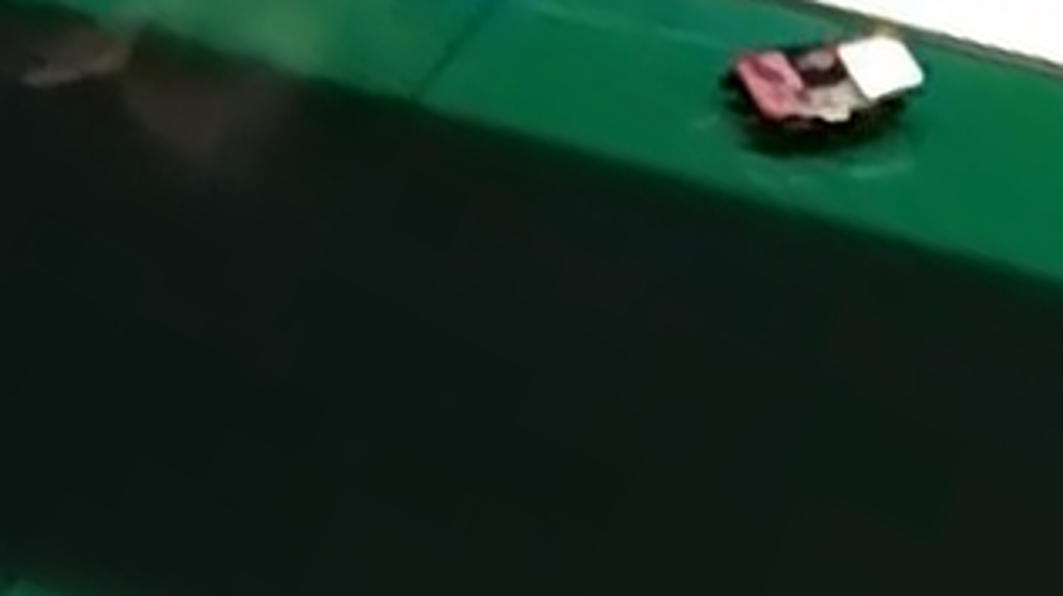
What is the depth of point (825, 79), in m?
0.68
